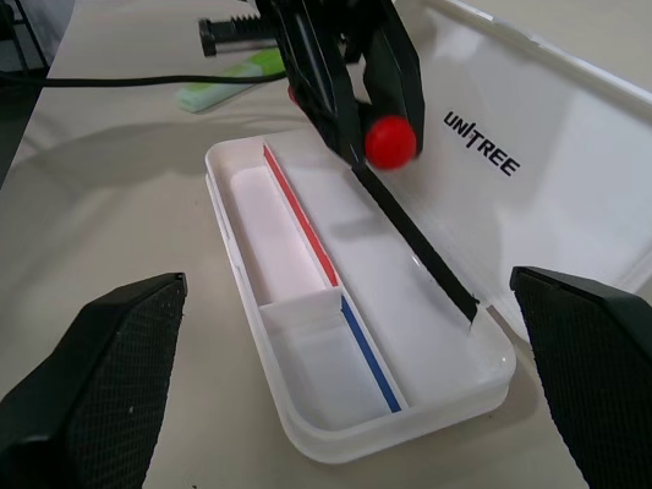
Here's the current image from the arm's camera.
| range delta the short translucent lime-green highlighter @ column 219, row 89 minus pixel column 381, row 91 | 0.16 meters |
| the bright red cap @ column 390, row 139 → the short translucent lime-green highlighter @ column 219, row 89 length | 0.22 meters |
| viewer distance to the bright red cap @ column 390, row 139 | 0.18 meters |
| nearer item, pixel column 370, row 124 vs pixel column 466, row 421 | Pixel column 466, row 421 |
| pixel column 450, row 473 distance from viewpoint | 0.14 meters |
